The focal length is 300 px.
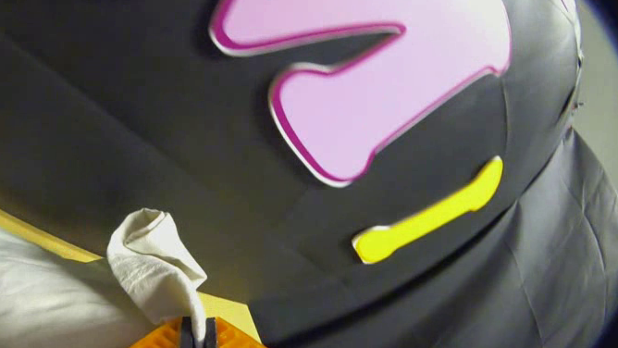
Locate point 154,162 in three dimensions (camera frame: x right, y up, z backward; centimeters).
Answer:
(-10.9, 1.0, -18.9)

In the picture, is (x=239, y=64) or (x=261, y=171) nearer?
(x=239, y=64)

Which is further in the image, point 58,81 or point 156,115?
point 156,115

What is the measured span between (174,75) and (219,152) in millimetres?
74

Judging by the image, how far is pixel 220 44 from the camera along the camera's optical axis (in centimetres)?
15.0

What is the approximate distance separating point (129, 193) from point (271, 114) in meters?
0.134

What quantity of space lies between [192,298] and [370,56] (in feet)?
0.658

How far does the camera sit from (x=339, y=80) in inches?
7.83

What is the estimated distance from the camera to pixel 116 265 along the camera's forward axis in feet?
0.387

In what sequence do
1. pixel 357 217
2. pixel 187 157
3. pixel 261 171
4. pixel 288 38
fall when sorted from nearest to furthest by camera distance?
pixel 288 38
pixel 187 157
pixel 261 171
pixel 357 217

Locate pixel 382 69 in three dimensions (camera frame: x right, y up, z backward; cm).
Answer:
(6.1, 8.6, -20.7)

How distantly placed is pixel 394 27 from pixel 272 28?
91 millimetres

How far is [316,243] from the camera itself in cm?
36.8

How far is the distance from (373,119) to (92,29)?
0.211m

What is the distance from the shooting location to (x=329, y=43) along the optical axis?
175 millimetres

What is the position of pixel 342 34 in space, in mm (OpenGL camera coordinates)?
(29, 100, -174)

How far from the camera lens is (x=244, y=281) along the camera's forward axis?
1.328 ft

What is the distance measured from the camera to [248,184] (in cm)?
24.2

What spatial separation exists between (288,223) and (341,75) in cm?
18.2

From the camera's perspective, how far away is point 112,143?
16.4 cm

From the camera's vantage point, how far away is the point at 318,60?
0.596ft

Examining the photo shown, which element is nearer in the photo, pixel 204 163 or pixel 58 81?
pixel 58 81

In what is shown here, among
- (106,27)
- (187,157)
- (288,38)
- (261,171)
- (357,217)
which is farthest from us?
(357,217)
